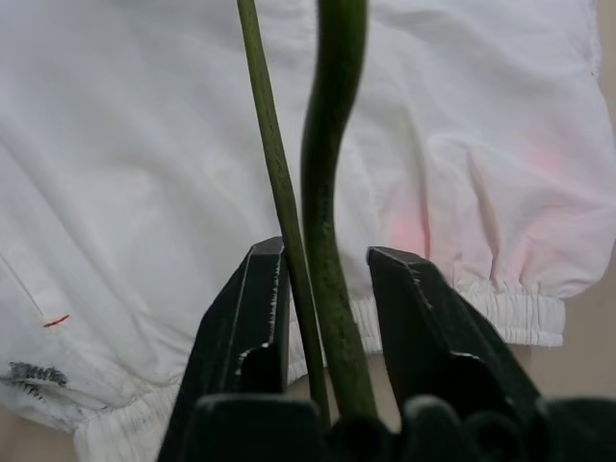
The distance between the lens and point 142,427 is 6.0 inches.
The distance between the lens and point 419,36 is 10.0 inches.
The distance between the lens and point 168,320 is 6.7 inches.
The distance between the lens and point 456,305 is 2.6 inches.
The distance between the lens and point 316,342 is 3.3 inches.
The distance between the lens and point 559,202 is 9.6 inches.
